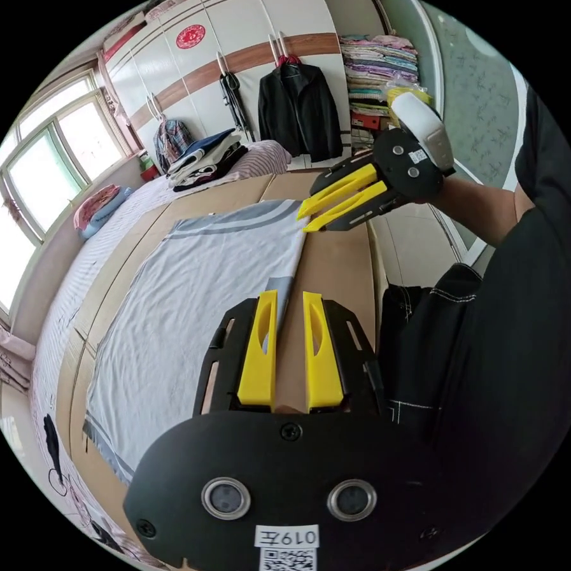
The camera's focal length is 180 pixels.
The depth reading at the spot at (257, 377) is 6.8 centimetres.
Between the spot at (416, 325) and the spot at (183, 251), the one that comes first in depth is the spot at (416, 325).
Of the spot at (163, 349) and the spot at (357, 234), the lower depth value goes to the spot at (163, 349).
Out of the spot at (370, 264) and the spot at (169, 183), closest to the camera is the spot at (370, 264).
